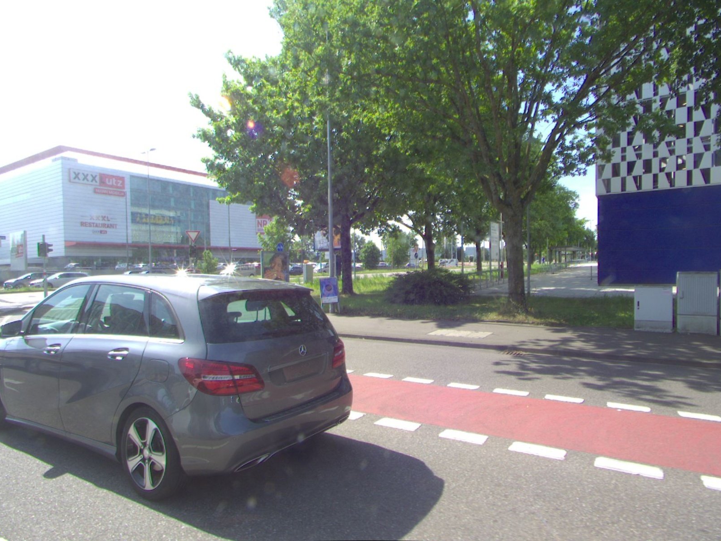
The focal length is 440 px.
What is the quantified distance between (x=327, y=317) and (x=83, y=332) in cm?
199

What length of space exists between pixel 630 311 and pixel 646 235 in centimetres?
1227

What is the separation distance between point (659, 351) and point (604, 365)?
1634 mm

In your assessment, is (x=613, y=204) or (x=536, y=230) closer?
(x=613, y=204)

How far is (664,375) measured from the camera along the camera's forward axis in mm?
7059

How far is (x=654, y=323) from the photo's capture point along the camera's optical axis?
1067cm

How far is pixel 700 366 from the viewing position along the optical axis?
7738 millimetres

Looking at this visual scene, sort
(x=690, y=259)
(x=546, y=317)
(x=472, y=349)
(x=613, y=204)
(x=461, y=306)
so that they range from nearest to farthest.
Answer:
(x=472, y=349), (x=546, y=317), (x=461, y=306), (x=690, y=259), (x=613, y=204)

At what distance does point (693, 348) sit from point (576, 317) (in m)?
3.71

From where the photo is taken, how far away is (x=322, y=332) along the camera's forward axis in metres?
3.71

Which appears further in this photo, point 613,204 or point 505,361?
point 613,204

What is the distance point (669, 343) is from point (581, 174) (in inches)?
331

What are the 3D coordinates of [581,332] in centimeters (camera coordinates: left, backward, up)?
(-562, -1114, -151)

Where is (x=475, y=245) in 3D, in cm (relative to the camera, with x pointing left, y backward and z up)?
(-1146, -4393, 236)

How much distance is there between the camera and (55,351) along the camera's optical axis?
3.75m

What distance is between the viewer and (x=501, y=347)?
9610 millimetres

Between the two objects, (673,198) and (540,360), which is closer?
(540,360)

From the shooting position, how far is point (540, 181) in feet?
43.5

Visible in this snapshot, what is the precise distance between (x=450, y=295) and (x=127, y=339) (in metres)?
15.2

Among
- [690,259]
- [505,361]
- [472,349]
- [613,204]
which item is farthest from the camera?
[613,204]

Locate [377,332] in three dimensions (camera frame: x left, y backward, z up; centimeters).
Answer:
(-46, -1184, -160)

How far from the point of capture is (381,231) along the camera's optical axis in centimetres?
2815

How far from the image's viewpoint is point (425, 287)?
1770 cm
